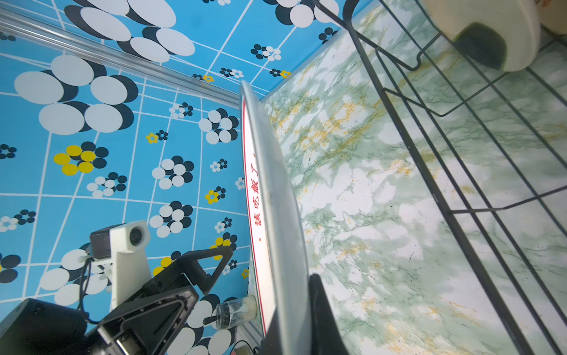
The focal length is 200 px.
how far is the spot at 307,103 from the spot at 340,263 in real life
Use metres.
0.353 m
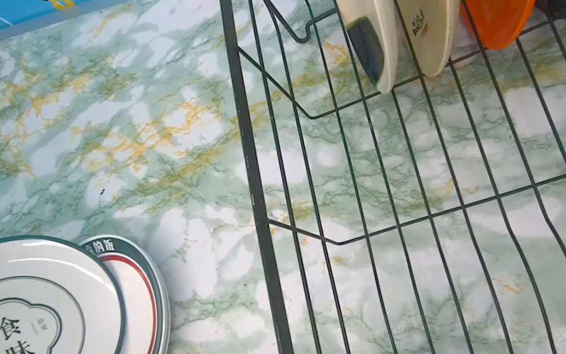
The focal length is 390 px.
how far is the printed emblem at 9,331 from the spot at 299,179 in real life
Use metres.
0.323 m
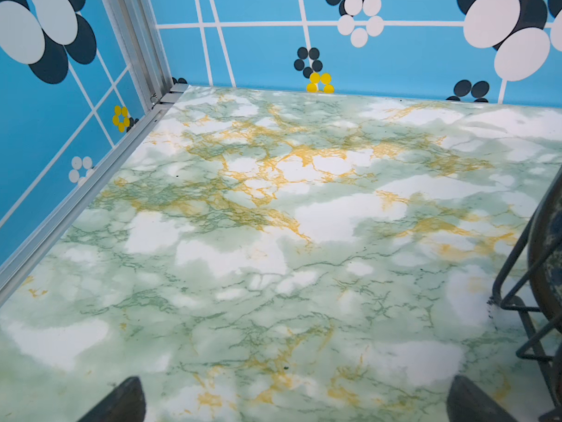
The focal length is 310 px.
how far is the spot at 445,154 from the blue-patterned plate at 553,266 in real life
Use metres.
0.171 m
